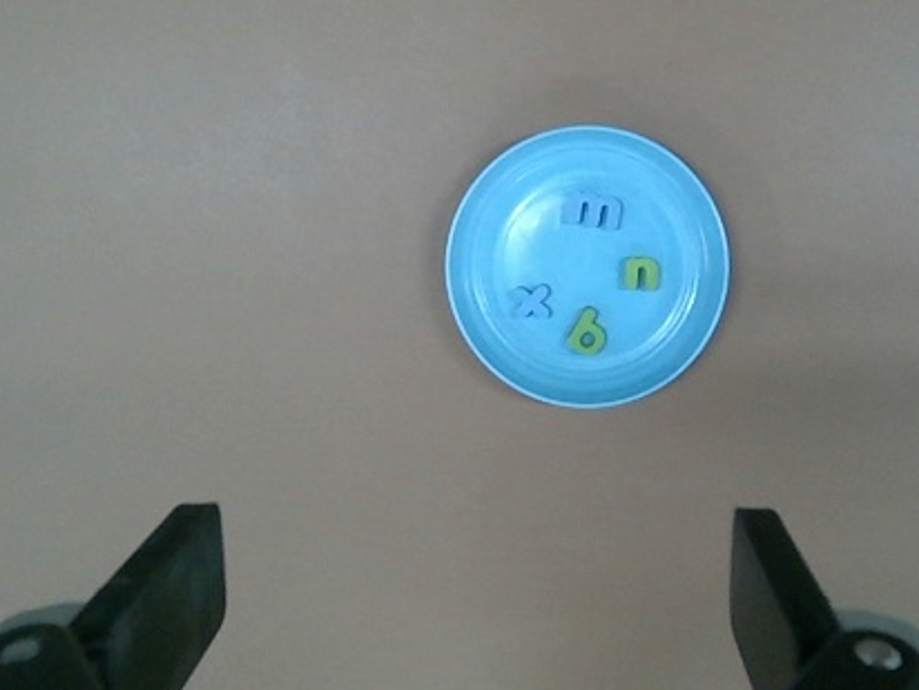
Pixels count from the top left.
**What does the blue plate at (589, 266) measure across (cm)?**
Around 20.1cm

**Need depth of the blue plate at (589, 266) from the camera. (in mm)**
Around 631mm

